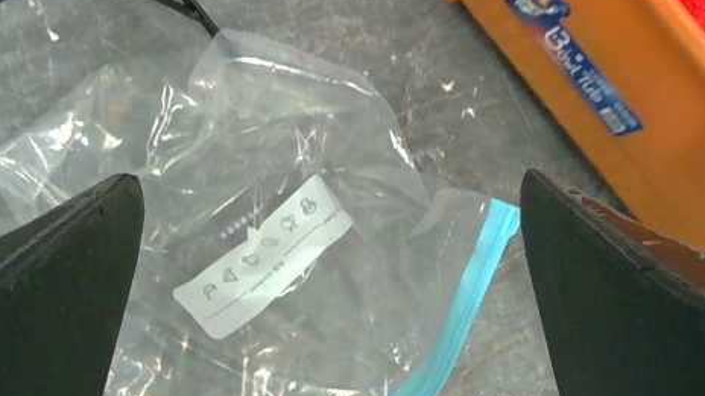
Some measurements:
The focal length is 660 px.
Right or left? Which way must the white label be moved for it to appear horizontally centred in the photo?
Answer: right
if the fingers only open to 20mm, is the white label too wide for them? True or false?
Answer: true
